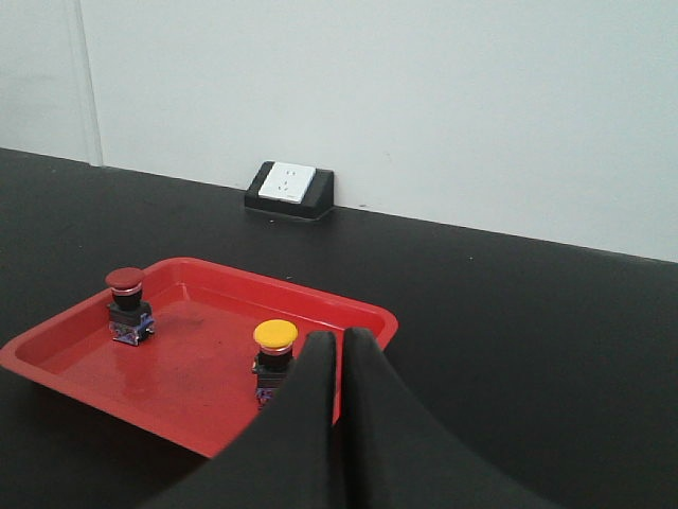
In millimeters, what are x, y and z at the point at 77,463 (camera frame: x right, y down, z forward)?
(-206, 179, 422)

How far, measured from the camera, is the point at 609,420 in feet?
1.60

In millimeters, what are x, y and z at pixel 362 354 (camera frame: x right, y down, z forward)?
(5, 23, 102)

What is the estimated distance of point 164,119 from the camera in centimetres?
108.6

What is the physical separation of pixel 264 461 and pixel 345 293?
0.62 meters

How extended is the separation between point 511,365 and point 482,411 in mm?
87

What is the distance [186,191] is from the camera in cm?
105.5

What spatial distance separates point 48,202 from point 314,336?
1.01m

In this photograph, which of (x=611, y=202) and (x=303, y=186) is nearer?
(x=611, y=202)

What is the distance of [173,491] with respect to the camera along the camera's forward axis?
6.3 centimetres

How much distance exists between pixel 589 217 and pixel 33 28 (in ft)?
3.77

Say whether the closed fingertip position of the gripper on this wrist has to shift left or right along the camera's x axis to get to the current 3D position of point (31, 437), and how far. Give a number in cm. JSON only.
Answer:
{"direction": "left", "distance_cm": 25.7}

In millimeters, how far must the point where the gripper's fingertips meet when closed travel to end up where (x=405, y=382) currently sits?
427

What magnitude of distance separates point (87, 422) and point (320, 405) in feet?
1.49

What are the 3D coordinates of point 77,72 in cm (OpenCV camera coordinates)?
(-54.5, -34.9, 111.5)

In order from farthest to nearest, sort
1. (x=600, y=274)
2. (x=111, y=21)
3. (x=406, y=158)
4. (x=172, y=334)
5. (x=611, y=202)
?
(x=111, y=21) > (x=406, y=158) > (x=611, y=202) > (x=600, y=274) > (x=172, y=334)

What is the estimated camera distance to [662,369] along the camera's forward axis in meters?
0.56

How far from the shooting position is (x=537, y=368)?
55.6 cm

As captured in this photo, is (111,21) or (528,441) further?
(111,21)

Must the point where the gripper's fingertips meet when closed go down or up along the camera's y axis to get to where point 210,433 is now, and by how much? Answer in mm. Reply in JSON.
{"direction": "down", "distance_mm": 136}

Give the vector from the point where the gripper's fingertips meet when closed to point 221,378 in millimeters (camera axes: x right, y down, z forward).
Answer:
(-113, 106, 396)

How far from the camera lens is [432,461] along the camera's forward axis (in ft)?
0.23

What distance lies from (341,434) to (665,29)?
81.4cm

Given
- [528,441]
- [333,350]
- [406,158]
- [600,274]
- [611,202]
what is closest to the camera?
[333,350]

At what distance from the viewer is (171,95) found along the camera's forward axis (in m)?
1.06

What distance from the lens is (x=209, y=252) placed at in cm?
79.3

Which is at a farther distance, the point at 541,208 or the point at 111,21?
the point at 111,21
